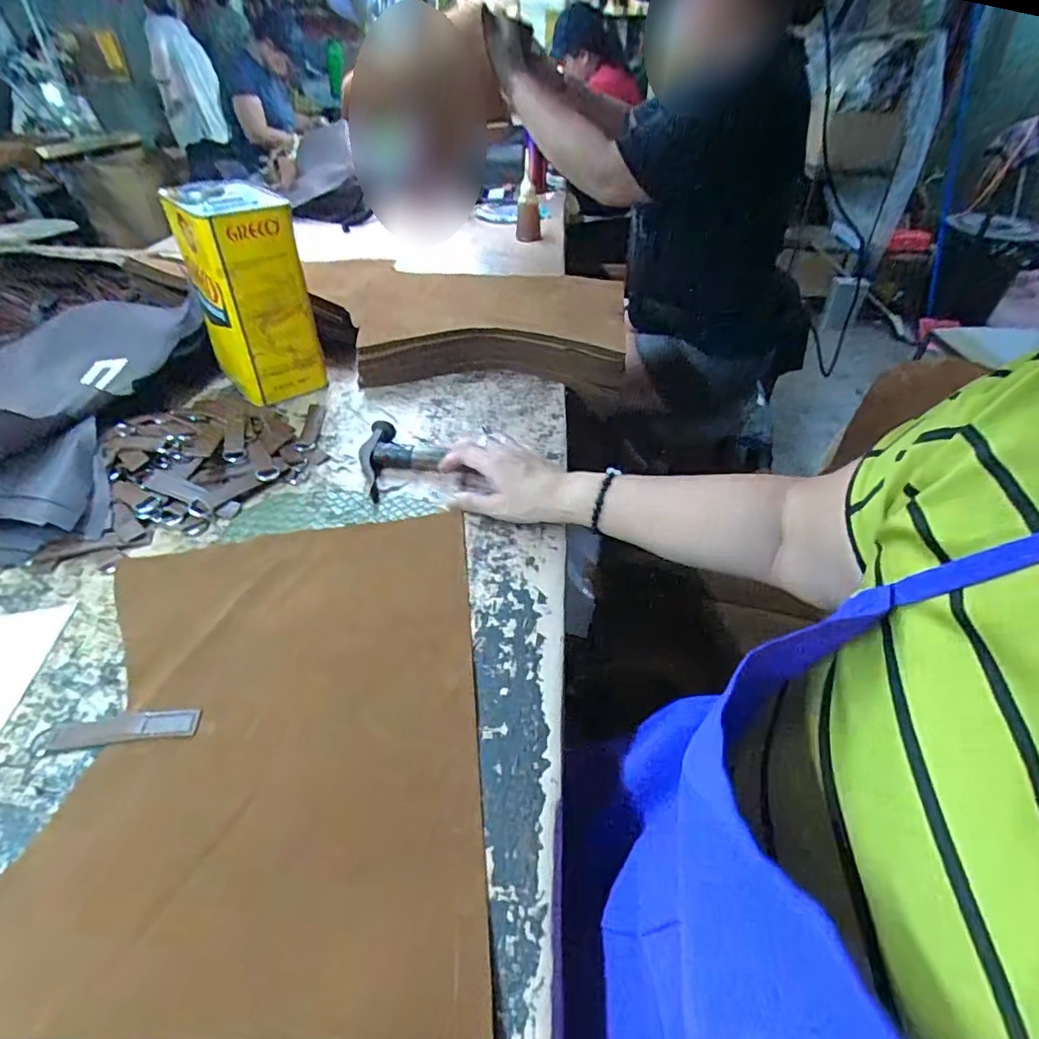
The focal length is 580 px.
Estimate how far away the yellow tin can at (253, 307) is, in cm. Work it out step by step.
Edge pixels: (213, 181), (292, 399)
Real size: about 29.1 cm
Size in the image = sqrt((292 - 213)^2 + (399 - 181)^2) = 232 px
Distance = focal length * real size / size in the image = 580 * 29.1 / 232 = 72.8 cm
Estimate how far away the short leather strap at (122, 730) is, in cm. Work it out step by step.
Edge pixels: (44, 738), (199, 719)
Real size: about 10.8 cm
Size in the image = sqrt((199 - 44)^2 + (738 - 719)^2) = 156 px
Distance = focal length * real size / size in the image = 580 * 10.8 / 156 = 40.2 cm
